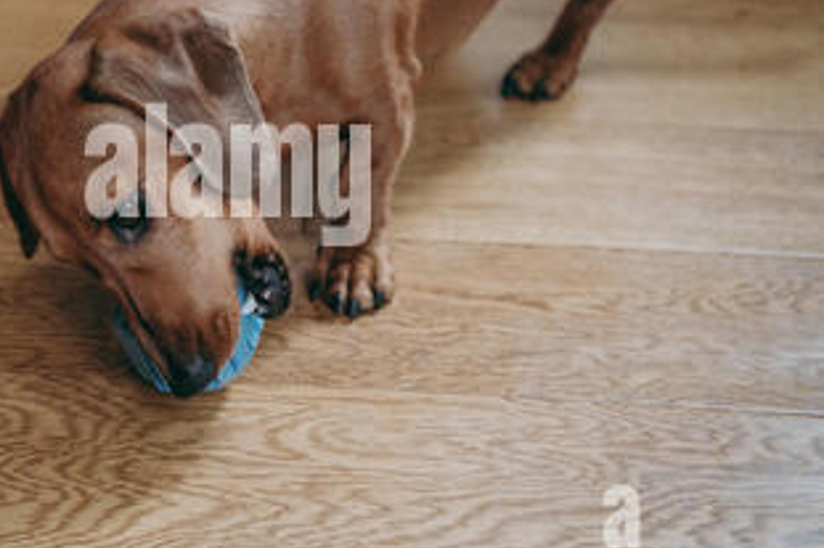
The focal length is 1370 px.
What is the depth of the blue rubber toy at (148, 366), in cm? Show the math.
Endpoints: (120, 348), (264, 322)
True size ≈ 6.3 cm
Size in pixels = √((264 − 120)² + (348 − 322)²) = 146 px
Depth = focal length × true size ÷ size in pixels = 1370 × 6.3 ÷ 146 = 59.1 cm
